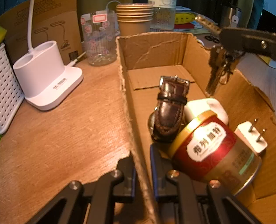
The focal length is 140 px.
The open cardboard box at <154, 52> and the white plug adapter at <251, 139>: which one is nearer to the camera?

the white plug adapter

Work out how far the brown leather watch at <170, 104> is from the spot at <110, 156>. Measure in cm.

8 cm

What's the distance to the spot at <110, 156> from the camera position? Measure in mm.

131 mm

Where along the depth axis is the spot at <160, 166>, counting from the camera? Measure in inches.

3 in

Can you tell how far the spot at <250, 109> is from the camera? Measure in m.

0.11 m

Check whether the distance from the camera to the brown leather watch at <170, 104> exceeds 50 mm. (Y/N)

Y

